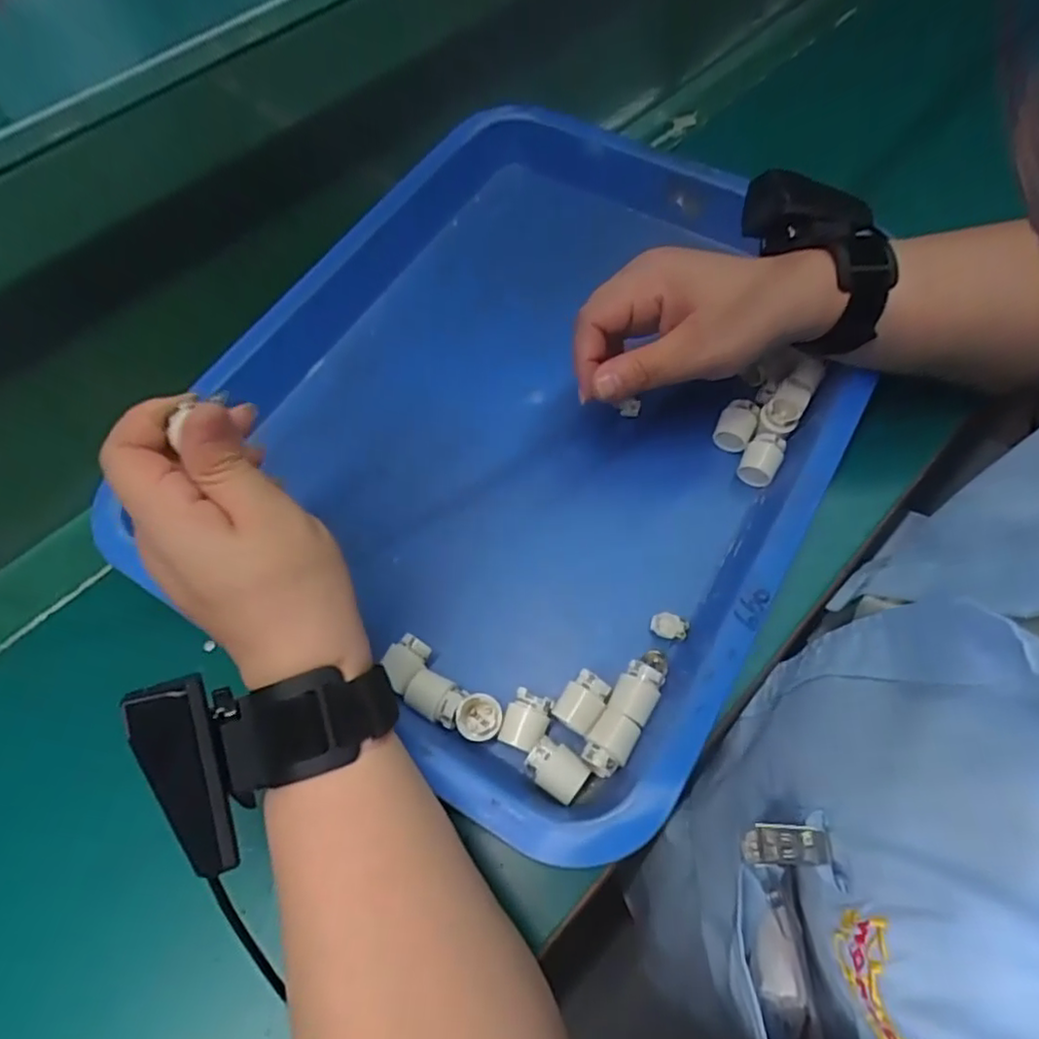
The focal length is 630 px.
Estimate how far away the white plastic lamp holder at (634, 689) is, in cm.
30.8
